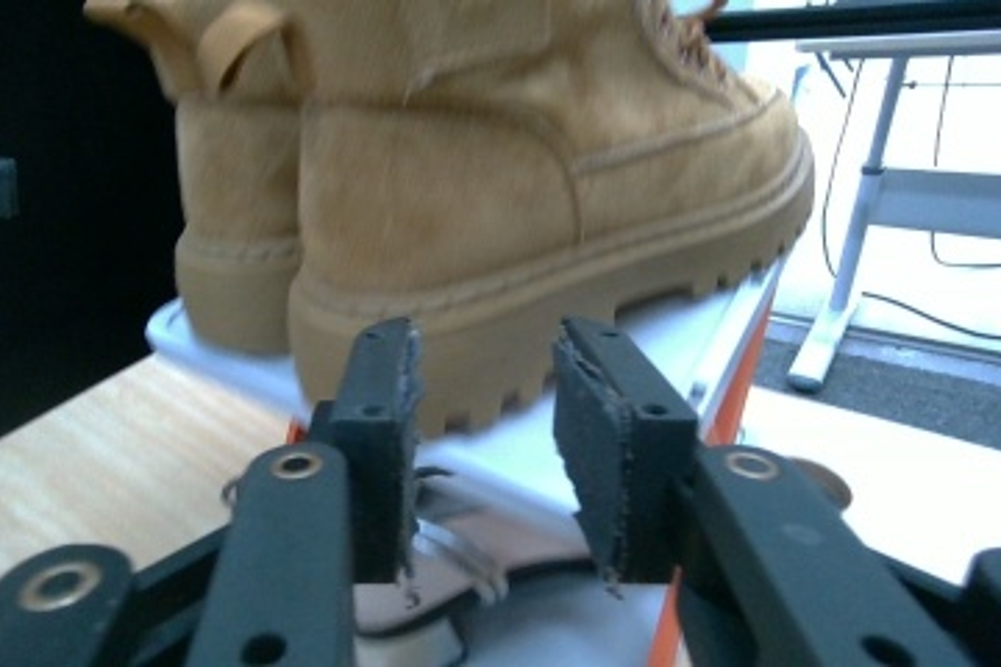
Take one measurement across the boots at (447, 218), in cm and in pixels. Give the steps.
Actual span ~ 25.4 cm
Edge pixels: (184, 218), (807, 218)
Span in pixels = 807 - 184 = 623 px
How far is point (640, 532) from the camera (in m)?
0.07
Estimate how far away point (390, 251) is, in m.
0.17
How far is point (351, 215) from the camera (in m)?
0.17
